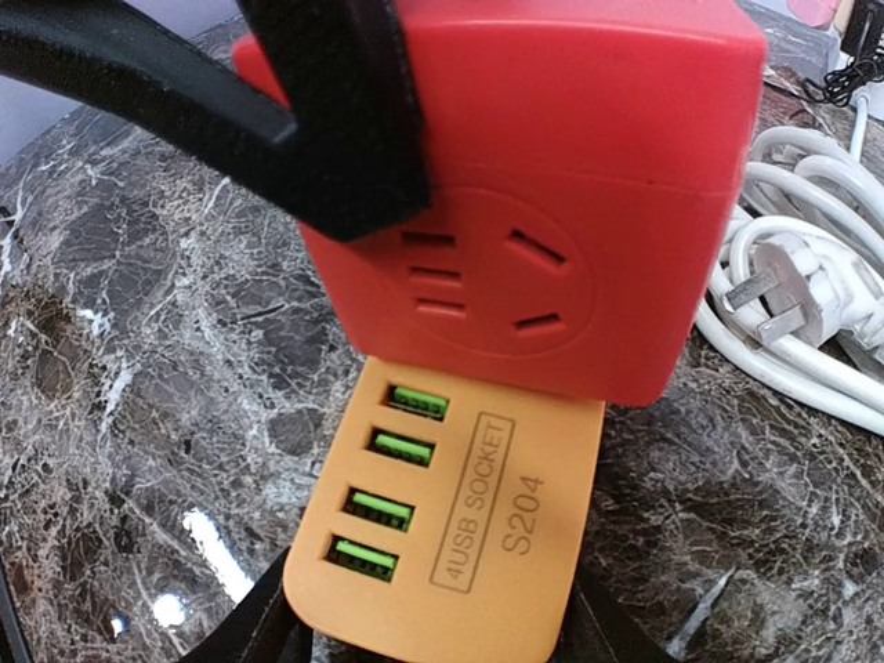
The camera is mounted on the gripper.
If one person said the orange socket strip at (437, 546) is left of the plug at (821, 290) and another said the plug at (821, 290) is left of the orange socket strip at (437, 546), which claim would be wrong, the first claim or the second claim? the second claim
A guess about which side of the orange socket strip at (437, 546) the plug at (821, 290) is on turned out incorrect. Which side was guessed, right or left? left
